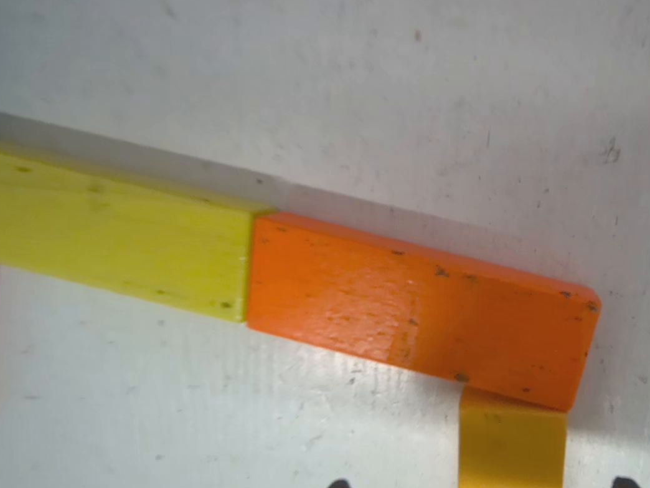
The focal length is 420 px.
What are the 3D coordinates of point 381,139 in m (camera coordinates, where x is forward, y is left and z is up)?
(0.108, -0.015, 0.025)

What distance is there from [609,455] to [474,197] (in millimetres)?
79

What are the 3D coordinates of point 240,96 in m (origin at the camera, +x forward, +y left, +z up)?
(0.120, 0.019, 0.035)

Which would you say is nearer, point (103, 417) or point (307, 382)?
point (307, 382)

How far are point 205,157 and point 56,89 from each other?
4.2 cm

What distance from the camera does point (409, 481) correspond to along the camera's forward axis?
124 millimetres

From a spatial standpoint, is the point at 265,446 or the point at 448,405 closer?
the point at 448,405

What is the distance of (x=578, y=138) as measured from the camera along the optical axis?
0.089 metres

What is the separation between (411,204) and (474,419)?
0.054 meters

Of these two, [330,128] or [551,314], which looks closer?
[551,314]

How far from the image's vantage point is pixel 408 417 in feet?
0.397

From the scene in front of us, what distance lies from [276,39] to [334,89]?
1.8 centimetres

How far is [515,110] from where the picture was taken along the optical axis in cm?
9.4

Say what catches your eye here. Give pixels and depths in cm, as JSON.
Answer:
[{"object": "orange block", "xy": [418, 305], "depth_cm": 10.1}, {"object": "yellow block", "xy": [89, 218], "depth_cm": 12.7}]

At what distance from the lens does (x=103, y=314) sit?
0.487 ft

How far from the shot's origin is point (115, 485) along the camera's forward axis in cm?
15.9

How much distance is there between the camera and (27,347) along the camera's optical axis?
0.160 m

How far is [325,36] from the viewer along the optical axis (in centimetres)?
10.9
